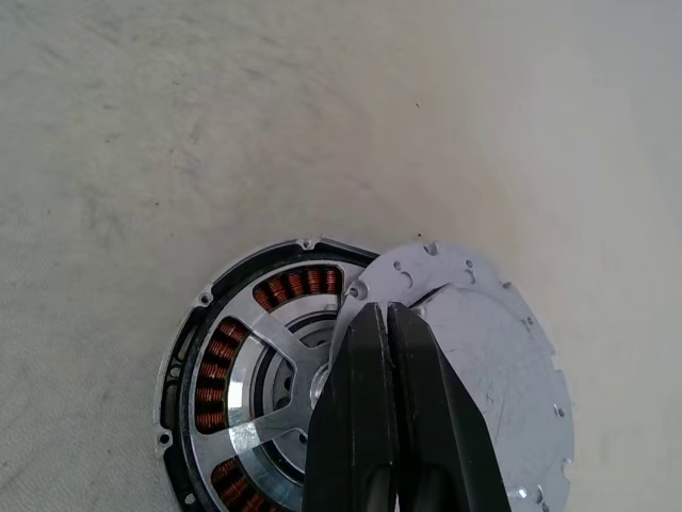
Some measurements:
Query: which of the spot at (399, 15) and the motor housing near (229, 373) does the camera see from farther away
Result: spot at (399, 15)
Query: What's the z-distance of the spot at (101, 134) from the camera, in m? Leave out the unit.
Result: 0.136
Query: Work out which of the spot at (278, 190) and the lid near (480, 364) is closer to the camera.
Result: lid near (480, 364)
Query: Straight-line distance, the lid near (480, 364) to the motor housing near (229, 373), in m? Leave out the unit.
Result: 0.062
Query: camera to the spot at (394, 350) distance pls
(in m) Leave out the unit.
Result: 0.081
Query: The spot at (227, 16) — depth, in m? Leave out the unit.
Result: 0.177
